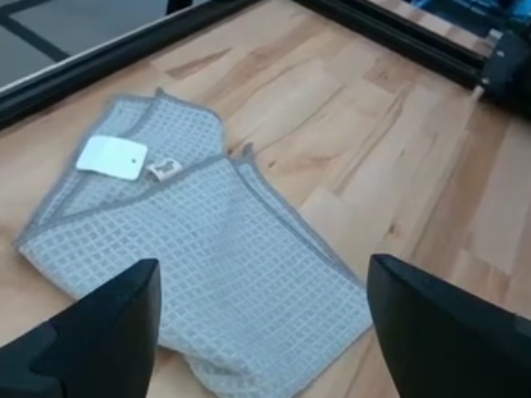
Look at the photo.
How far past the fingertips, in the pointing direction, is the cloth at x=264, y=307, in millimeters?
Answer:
Approximately 188 mm.
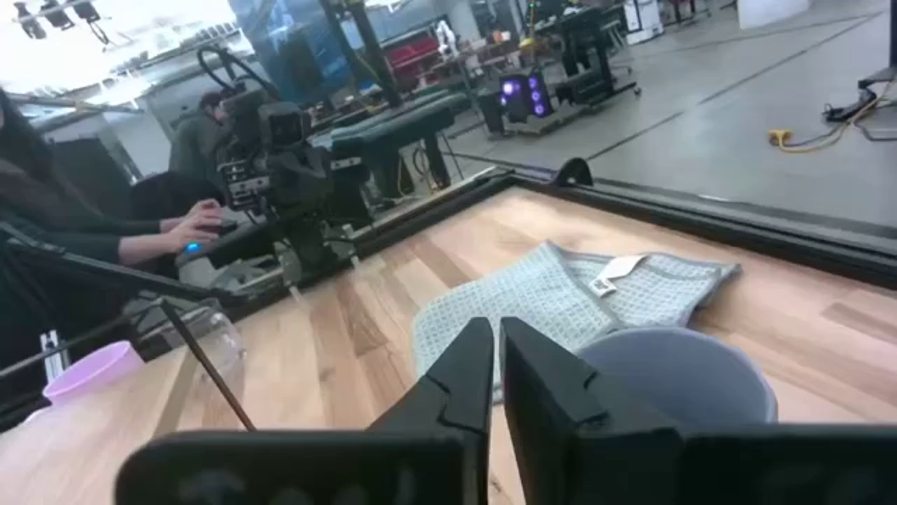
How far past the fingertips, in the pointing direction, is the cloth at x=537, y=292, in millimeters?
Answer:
Approximately 297 mm.
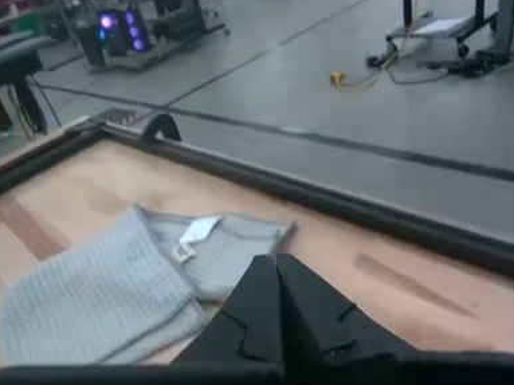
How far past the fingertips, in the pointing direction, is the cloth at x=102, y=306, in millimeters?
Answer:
Approximately 241 mm.
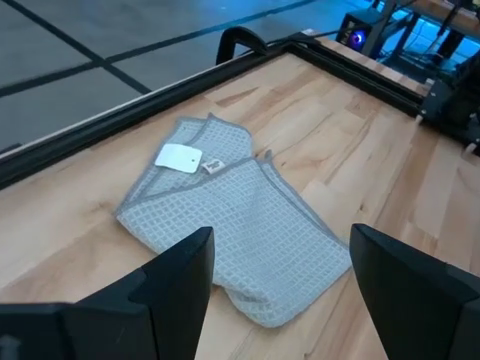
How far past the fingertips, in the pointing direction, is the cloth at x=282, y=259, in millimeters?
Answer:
Approximately 187 mm.
